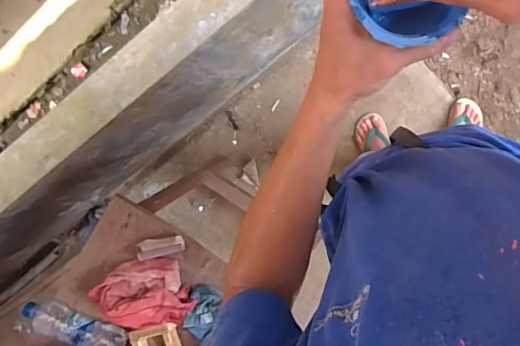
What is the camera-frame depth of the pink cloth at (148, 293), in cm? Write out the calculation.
Opposite edges: (88, 298), (189, 288)
Actual size across the line of sight: about 22.3 cm
Size in the image = sqrt((189 - 88)^2 + (298 - 288)^2) = 101 px
Focal length: about 440 px
Depth = focal length * actual size / size in the image = 440 * 22.3 / 101 = 97.1 cm
